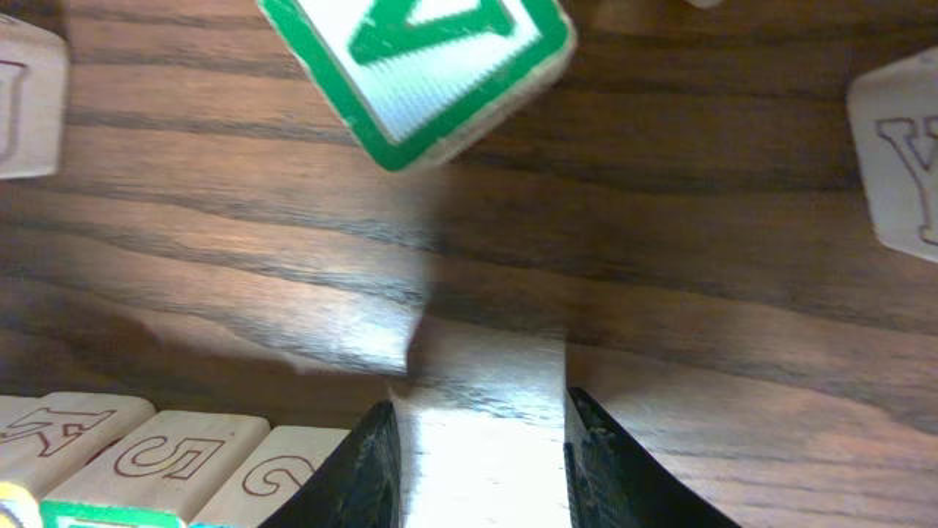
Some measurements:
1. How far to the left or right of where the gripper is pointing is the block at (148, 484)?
2.3 in to the left
